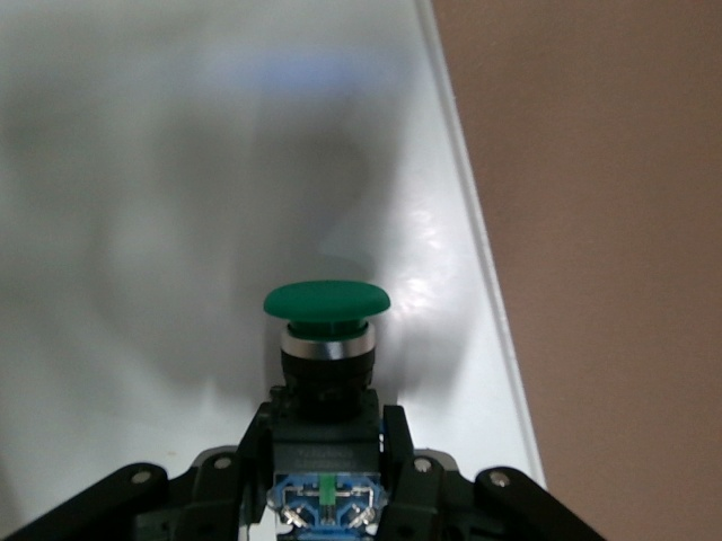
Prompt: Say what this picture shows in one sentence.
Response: A black gripper holds a push button with a green mushroom-shaped cap above a glossy white surface.

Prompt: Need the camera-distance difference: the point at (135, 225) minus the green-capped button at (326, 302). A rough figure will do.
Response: 3 centimetres

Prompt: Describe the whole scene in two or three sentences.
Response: Two black gripper fingers reach in from the bottom of the view and hold a push-button switch with a green domed cap, a silver collar and a blue section with metal terminals. Behind it is a shiny white surface with blurry reflections and shadows. A plain brown area fills the right side beyond the white surface's edge.

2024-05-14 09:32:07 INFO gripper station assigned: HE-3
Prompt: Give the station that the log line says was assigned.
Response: The assigned station is HE-3.

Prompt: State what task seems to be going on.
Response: The gripper seems to be picking up or moving a green push-button switch.

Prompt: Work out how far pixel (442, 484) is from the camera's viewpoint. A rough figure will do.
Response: 11 centimetres

